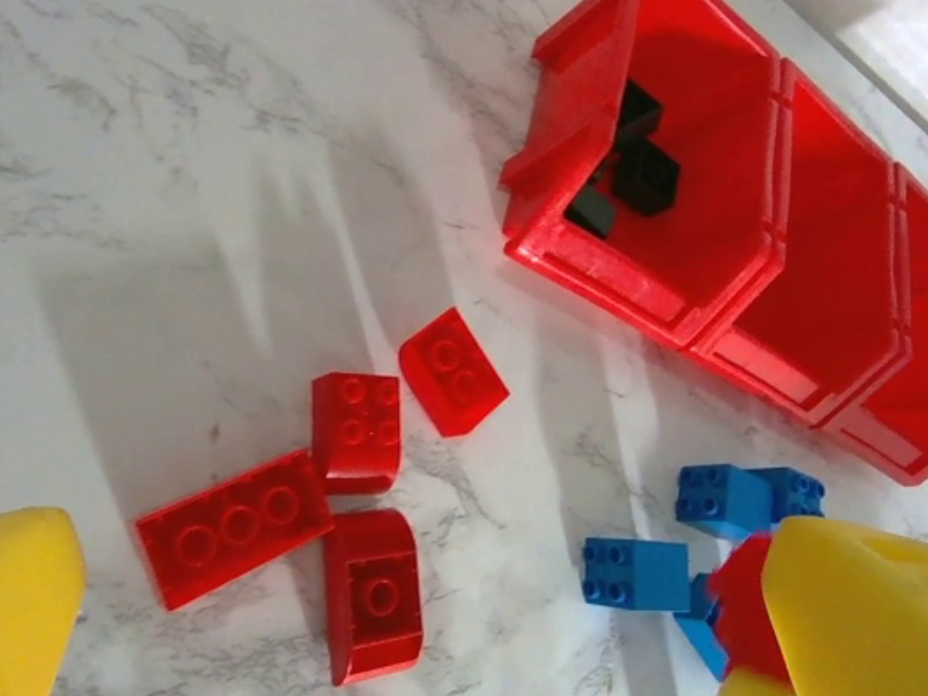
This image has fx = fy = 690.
(1) In which direction, left or right, would the translucent red plastic bin seen at (805, 269) travel across the frame if it were taken away from the middle?
Solution: right
(2) Is the translucent red plastic bin seen at (805, 269) closer to the image's right edge than to its left edge?
Solution: yes
